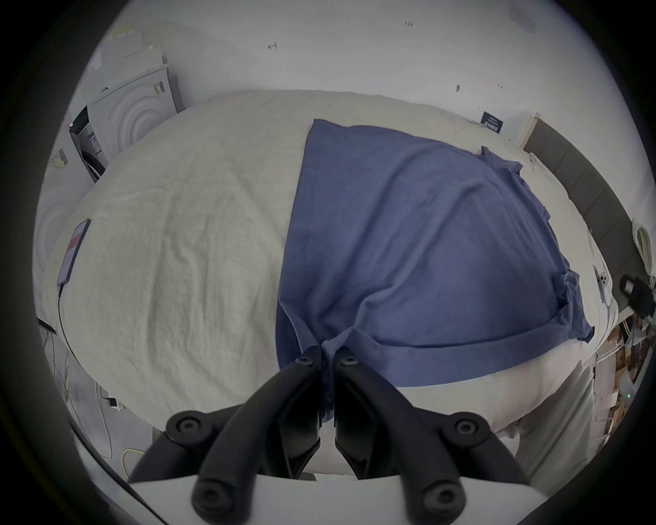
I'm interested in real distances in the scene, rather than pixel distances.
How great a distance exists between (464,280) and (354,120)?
439 mm

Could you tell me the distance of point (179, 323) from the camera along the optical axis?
0.466 ft

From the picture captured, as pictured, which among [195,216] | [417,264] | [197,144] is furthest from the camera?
[197,144]

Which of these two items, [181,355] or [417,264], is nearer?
[181,355]

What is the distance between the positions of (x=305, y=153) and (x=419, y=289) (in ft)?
0.865

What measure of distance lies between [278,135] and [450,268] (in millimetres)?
371

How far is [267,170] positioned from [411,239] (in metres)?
0.221

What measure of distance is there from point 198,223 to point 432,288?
0.899 ft

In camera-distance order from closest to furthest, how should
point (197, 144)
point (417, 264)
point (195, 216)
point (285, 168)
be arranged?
point (417, 264)
point (195, 216)
point (285, 168)
point (197, 144)

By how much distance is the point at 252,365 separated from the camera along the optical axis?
0.134m

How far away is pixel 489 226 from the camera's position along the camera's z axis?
0.742ft

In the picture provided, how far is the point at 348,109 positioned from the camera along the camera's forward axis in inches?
17.96

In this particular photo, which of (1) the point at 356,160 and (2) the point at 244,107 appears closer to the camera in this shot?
(1) the point at 356,160

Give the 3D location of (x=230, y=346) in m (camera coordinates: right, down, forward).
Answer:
(-0.082, 0.070, 0.139)

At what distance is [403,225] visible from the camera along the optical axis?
212 millimetres

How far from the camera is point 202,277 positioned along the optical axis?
0.550 ft

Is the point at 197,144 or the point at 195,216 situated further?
the point at 197,144

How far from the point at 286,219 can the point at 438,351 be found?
0.205 metres

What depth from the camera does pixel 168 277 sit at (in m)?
0.163

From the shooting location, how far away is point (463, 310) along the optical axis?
0.544 ft

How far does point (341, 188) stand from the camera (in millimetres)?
239

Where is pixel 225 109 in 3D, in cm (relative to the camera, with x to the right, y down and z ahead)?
(-35.5, -52.9, 46.3)

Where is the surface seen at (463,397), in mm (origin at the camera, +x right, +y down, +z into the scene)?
(125, 125, 122)
